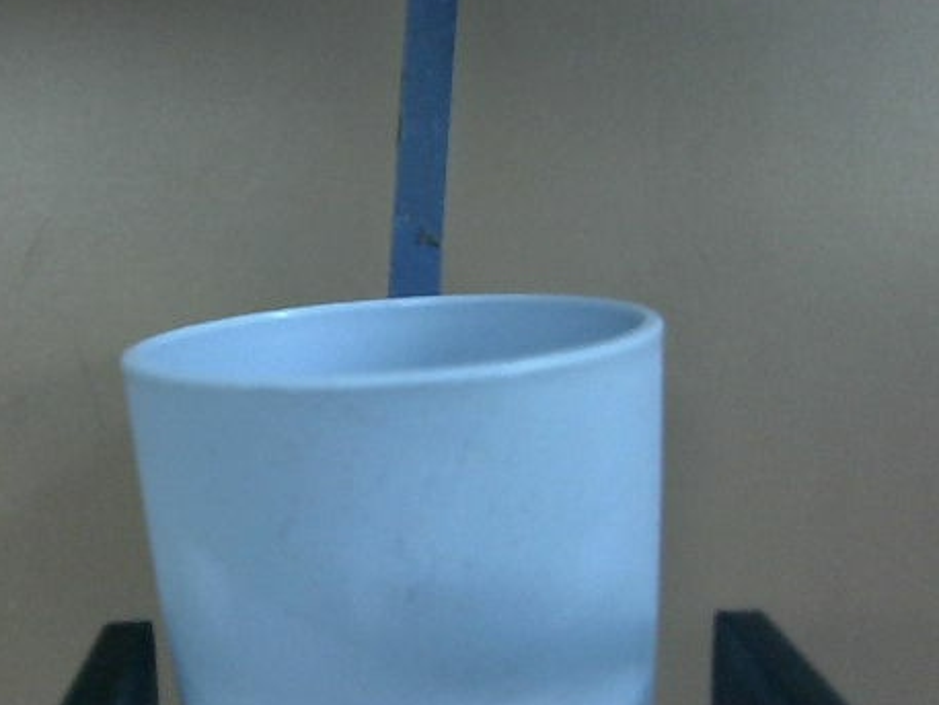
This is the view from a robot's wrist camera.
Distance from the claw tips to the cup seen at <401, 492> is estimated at 5.1 cm.
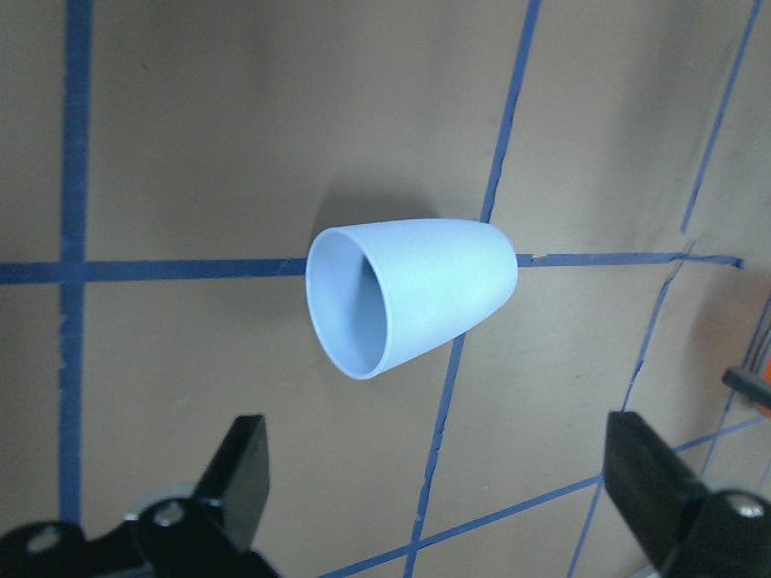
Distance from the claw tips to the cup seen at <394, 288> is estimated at 12.3 cm.
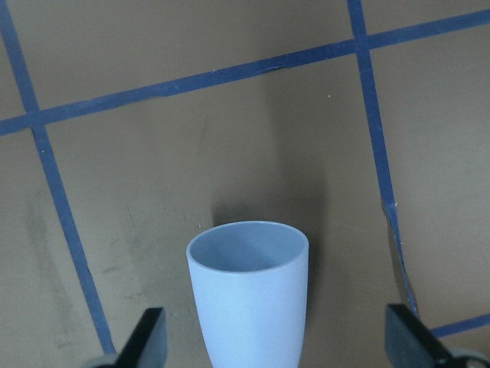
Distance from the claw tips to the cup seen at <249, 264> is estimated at 10.6 cm.
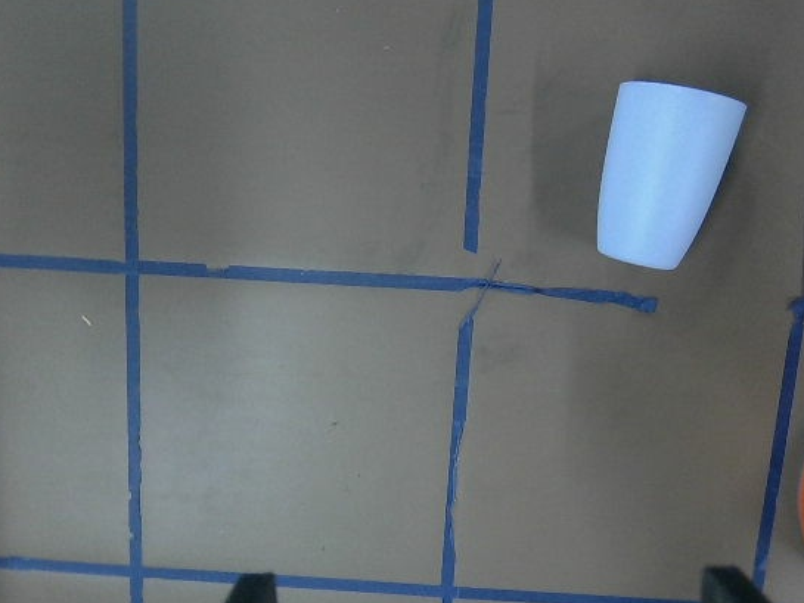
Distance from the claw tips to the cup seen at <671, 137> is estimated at 32.9 cm.
